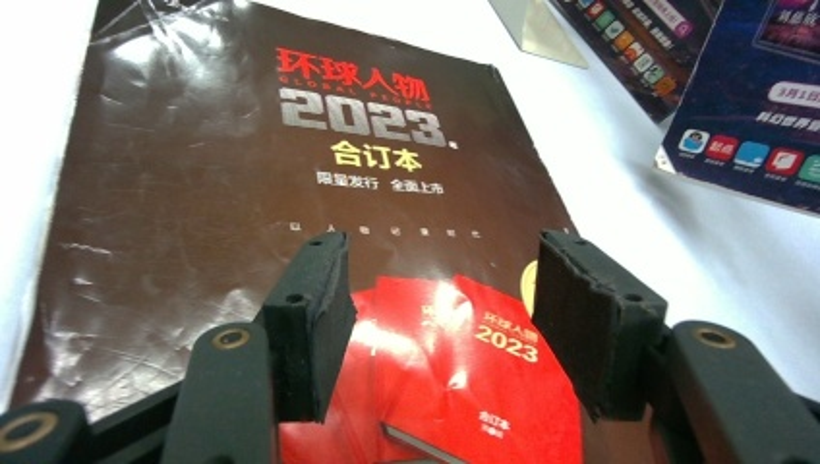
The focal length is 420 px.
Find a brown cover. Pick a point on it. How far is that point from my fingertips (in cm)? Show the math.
Where the fingertips would meet: at (445, 259), depth ≈ 11.4 cm
Brown cover: at (194, 194), depth ≈ 13.7 cm
Ahead = object depth − fingertip depth = 13.7 − 11.4 = 2.3 cm
Right of the fingertips ≈ -8.0 cm
Down from the fingertips ≈ -2.0 cm
Straight-line distance = √(ahead² + right² + down²) = √(2.3² + (-8.0)² + (-2.0)²) = 8.6 cm
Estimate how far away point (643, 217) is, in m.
0.26
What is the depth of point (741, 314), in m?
0.25
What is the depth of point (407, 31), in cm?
25.6
